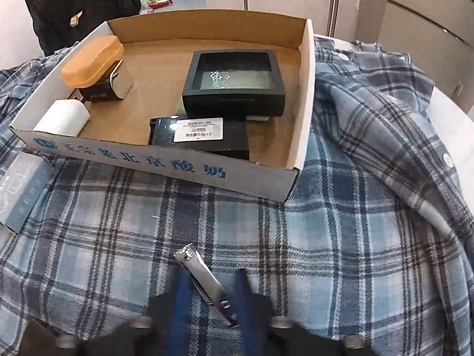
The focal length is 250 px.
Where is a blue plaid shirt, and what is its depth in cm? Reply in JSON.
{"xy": [367, 205], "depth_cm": 13.8}
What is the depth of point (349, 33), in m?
1.003
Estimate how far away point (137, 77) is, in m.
0.213
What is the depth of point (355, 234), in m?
0.131
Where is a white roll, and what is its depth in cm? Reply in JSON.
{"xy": [61, 120], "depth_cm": 16.8}
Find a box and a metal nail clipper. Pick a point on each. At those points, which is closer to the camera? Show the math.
Box: pixel (167, 168), depth ≈ 14.8 cm
Metal nail clipper: pixel (203, 285), depth ≈ 12.5 cm
Compare the depths: 12.5 < 14.8
Closer: metal nail clipper
